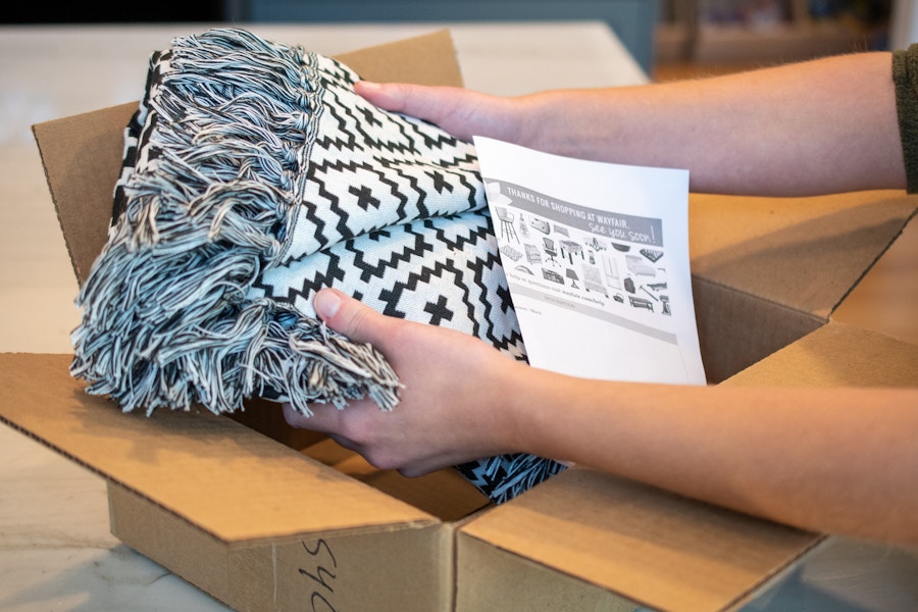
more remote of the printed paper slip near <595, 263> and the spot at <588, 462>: the printed paper slip near <595, 263>
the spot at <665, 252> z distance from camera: 112.3 centimeters
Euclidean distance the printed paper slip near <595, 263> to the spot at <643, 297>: 4.5 centimeters
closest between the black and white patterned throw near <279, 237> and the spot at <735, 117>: the black and white patterned throw near <279, 237>
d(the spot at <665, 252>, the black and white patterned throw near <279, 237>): 32.4 centimeters
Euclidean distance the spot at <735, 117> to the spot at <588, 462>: 43.2 centimeters
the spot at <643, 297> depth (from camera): 109.7 centimeters
